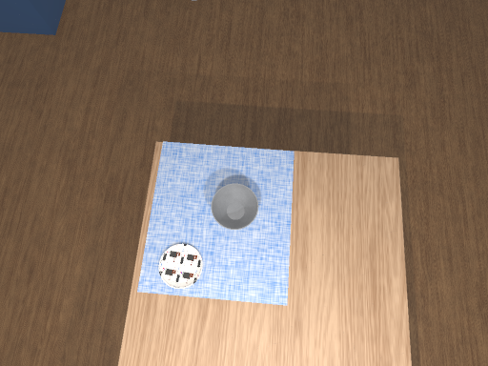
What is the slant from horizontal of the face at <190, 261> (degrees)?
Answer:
0°.
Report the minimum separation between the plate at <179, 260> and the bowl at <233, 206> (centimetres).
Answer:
11.3 centimetres.
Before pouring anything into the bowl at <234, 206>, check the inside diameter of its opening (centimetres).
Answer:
13.3 centimetres.
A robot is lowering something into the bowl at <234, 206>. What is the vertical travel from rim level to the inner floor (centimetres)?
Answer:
6.6 centimetres.
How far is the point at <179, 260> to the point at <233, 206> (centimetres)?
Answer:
22.9 centimetres.
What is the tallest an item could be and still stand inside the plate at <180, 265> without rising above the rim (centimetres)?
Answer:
0.7 centimetres.
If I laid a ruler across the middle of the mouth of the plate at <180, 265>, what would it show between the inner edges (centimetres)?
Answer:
12.3 centimetres.
